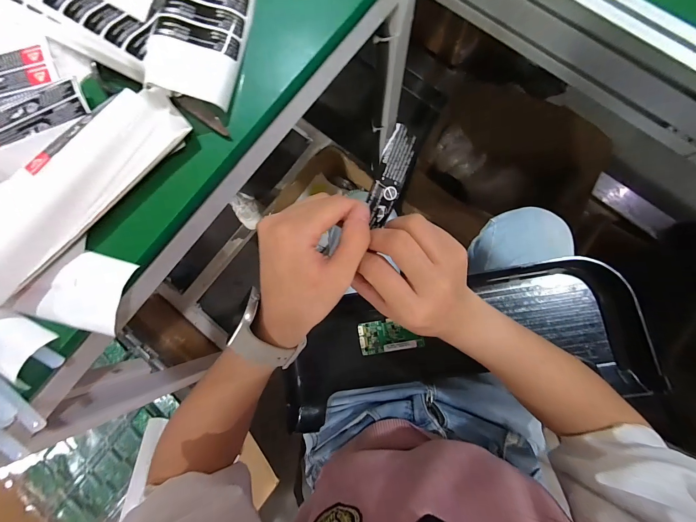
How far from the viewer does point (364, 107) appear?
46.08 inches

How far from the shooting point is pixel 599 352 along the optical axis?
417 mm

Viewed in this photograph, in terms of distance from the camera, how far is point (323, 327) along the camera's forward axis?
48.9cm

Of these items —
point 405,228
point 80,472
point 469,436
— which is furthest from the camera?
point 80,472

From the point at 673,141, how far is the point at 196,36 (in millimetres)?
552

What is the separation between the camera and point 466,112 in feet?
3.134

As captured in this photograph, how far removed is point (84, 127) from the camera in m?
0.293

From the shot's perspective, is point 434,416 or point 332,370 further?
point 332,370

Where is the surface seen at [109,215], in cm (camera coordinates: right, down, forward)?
(-25.6, -4.9, 32.2)

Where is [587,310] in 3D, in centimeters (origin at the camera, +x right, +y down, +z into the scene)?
(34.3, 7.1, 42.8)

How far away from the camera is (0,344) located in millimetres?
287

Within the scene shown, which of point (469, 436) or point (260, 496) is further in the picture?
point (260, 496)

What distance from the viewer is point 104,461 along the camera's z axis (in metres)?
0.744

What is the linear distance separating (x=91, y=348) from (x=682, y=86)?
0.709 meters

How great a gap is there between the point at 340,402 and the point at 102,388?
388 mm

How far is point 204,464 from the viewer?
26.4 centimetres

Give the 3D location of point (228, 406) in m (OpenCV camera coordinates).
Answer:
(-0.099, 0.121, 0.249)

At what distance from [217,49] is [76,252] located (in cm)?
25.9

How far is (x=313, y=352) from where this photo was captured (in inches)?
18.83

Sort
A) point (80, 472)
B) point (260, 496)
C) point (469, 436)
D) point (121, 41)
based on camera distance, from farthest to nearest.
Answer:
1. point (80, 472)
2. point (260, 496)
3. point (469, 436)
4. point (121, 41)

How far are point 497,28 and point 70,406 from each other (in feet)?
2.597

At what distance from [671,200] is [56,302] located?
1726mm

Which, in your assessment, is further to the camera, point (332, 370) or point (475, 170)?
point (475, 170)
